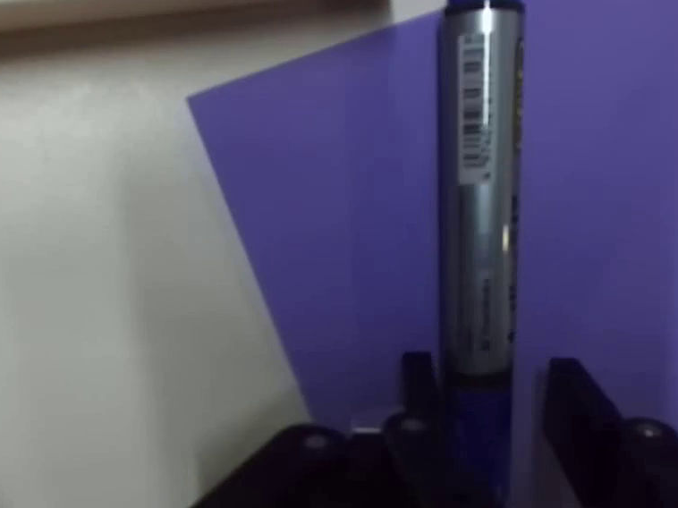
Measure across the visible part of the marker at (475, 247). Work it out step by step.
Physical size ~ 1.9 cm
Endpoints: (441, 247), (516, 249)
Apparent size = sqrt((516 - 441)**2 + (249 - 247)**2) = 75 px
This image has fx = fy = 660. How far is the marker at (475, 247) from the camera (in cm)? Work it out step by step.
Distance = focal length * physical size / apparent size = 660 * 1.9 / 75 = 16.7 cm
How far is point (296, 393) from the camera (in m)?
0.166
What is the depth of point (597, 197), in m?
0.179
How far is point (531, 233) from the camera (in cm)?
17.5
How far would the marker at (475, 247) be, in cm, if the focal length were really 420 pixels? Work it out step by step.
Distance = focal length * physical size / apparent size = 420 * 1.9 / 75 = 10.6 cm
